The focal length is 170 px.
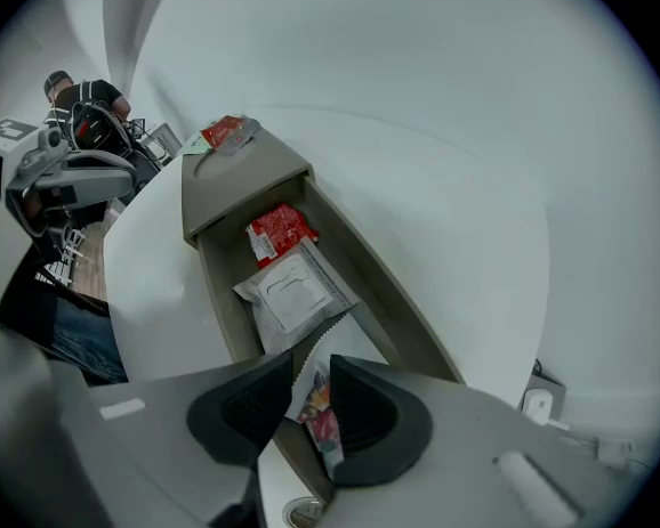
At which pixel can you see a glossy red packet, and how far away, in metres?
(279,227), 0.156 metres

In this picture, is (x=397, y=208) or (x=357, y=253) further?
(x=397, y=208)

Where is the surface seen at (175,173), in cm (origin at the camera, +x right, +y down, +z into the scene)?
(-36.1, -22.0, 29.1)

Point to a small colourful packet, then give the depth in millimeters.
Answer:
(320, 416), 95 millimeters

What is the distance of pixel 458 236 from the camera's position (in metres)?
0.17

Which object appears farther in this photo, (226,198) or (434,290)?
(434,290)

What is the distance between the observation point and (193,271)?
6.79 inches

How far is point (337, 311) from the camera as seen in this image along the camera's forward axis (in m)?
0.13

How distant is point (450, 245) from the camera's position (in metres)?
0.16

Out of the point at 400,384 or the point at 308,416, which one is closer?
the point at 400,384

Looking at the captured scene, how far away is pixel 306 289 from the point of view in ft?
0.43

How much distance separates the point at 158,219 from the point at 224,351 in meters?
0.29

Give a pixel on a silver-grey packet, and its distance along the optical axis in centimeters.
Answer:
(290, 293), 13.1 centimeters

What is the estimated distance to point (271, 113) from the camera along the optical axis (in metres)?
0.36

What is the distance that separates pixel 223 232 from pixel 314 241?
0.08 metres

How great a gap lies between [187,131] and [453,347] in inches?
69.50

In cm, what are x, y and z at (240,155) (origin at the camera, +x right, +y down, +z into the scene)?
(-9.2, -11.5, 15.1)

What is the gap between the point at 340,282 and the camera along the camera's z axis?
13.7 centimetres

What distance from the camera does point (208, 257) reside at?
11.8cm

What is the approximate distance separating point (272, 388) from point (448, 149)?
1.252ft
